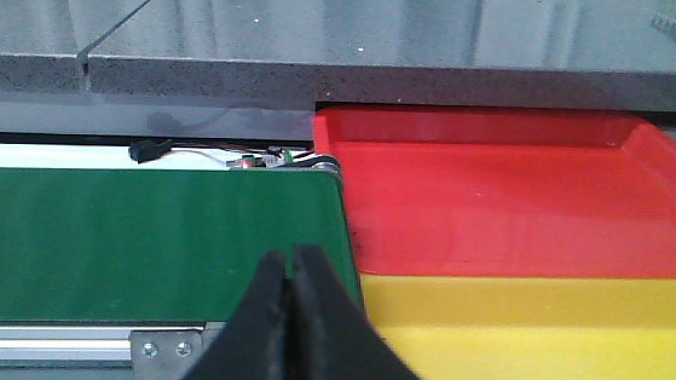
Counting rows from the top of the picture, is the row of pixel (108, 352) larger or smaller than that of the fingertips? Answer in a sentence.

The row number is larger for pixel (108, 352).

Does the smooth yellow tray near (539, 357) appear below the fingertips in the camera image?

Yes.

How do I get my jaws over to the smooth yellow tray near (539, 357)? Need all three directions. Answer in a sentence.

Shift 15 cm right, 18 cm down and 19 cm forward.

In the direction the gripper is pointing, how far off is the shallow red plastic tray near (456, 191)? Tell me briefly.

37 cm forward.

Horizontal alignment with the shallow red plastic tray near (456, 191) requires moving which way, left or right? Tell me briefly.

Going by the photo, right.

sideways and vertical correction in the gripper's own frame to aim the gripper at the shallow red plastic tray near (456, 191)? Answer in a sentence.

To center the shallow red plastic tray near (456, 191) on the tool axis, the gripper moves 14 cm right and 16 cm down.

